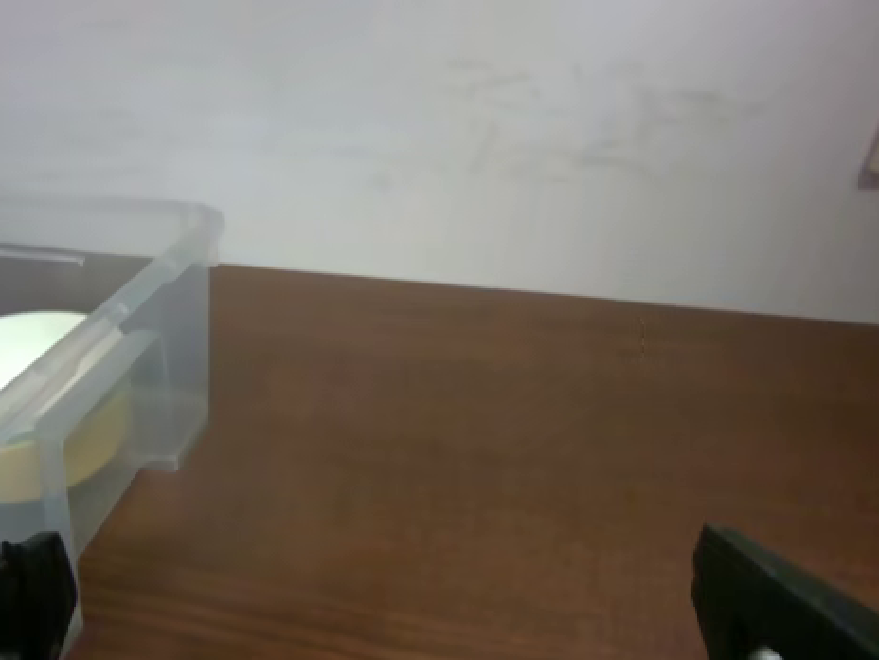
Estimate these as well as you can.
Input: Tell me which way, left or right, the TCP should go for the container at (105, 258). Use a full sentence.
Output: To center on the container at (105, 258), the arm must translate left.
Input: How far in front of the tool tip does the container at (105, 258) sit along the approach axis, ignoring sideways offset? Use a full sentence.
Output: The approach-axis offset between the TCP and the container at (105, 258) is 29.9 cm.
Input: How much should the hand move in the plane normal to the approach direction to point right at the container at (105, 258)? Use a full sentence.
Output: To line the gripper up with the container at (105, 258) in its own frame, it should move 16.8 cm left and 4.3 cm down.
